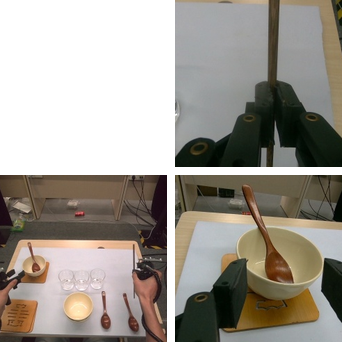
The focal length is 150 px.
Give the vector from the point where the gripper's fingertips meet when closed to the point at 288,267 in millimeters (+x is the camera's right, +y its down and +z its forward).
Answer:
(25, 6, 116)

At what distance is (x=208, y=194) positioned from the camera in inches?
82.92

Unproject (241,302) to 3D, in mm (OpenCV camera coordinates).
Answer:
(-9, 25, 85)

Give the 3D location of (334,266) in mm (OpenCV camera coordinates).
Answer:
(45, 5, 85)

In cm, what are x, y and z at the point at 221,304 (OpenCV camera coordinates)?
(-1.7, 2.1, 7.2)

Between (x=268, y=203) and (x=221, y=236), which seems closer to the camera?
(x=221, y=236)

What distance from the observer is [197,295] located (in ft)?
0.23

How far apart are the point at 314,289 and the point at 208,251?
0.20 metres

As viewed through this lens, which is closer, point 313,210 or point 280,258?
point 280,258

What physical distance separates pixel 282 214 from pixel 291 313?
199.3 cm

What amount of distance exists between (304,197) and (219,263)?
1.64 meters

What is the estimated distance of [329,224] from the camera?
1.641 ft

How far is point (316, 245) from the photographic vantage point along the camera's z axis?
1.170ft

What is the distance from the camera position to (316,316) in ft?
0.69

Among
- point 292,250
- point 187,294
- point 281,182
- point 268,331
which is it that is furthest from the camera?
point 281,182

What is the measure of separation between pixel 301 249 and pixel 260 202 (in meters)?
2.14

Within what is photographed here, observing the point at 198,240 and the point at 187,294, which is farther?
the point at 198,240

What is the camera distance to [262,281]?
0.17 metres

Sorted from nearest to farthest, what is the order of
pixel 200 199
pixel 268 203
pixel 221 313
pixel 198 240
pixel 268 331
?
pixel 221 313
pixel 268 331
pixel 198 240
pixel 200 199
pixel 268 203

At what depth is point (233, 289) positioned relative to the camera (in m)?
0.07

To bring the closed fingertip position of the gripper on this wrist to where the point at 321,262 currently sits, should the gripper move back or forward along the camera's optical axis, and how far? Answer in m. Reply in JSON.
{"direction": "forward", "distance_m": 0.088}

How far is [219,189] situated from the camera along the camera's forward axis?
2135mm

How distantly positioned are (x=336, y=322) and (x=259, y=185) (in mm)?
1554

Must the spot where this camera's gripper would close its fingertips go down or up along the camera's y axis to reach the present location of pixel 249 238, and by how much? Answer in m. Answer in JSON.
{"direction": "up", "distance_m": 0.039}

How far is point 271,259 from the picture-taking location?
0.733ft

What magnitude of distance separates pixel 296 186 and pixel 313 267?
1.60m

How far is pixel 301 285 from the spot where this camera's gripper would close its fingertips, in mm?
66
